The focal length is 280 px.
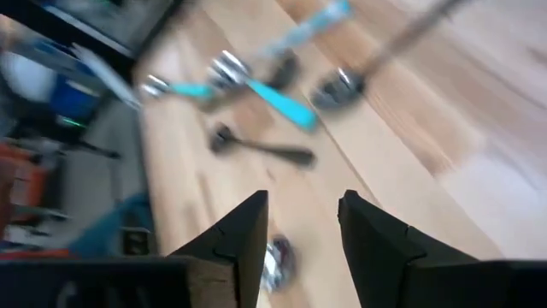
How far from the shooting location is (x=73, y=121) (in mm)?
667

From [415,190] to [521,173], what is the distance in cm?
6.2

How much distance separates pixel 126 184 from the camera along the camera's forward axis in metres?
2.154

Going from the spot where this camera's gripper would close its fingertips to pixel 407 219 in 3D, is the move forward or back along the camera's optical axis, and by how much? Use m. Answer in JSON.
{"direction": "forward", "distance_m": 0.095}

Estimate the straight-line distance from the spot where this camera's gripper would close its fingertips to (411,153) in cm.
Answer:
14.5

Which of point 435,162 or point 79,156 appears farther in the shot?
point 79,156

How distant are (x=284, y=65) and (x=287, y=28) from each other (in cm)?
6.1

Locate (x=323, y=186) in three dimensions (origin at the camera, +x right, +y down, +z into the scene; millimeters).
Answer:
(43, 28, 254)

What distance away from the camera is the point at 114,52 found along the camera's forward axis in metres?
0.579

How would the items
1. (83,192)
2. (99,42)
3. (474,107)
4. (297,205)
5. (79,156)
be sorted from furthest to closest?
1. (79,156)
2. (83,192)
3. (99,42)
4. (297,205)
5. (474,107)

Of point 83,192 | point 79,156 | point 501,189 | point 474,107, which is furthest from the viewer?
point 79,156

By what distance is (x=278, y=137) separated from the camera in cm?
30.6

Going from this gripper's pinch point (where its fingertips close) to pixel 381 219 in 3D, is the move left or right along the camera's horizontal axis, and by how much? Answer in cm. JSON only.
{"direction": "right", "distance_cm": 1.9}

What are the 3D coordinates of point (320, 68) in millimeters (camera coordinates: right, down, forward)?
(48, -93, 299)

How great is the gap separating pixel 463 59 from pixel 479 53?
10mm

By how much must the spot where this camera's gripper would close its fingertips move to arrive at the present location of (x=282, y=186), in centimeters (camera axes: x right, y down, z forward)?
(-0.5, 1.3, 17.3)

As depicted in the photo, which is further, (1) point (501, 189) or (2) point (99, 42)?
(2) point (99, 42)

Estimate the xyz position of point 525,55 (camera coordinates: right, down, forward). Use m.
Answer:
(0.173, -0.070, 0.191)

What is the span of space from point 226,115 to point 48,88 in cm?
54.6

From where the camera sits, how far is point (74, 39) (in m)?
0.527

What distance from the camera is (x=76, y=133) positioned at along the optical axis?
679mm

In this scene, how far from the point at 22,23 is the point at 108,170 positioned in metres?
2.247

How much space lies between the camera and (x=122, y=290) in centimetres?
3.5

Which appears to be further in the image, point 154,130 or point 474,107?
point 154,130

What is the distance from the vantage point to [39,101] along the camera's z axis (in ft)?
2.043

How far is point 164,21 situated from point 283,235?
1.780 feet

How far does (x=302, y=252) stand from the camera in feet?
0.811
